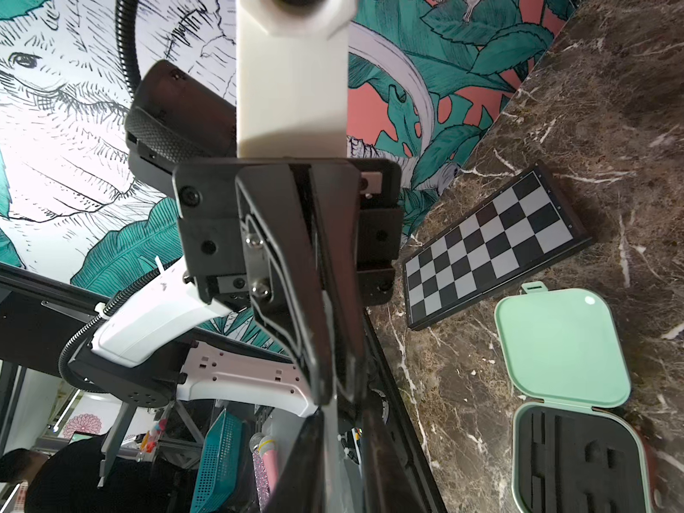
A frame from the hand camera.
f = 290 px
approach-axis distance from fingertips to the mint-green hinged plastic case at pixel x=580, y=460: 106 millimetres
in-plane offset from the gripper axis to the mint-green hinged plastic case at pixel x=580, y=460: Right 229 millimetres, down 191 millimetres
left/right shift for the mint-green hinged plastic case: Right 229 millimetres
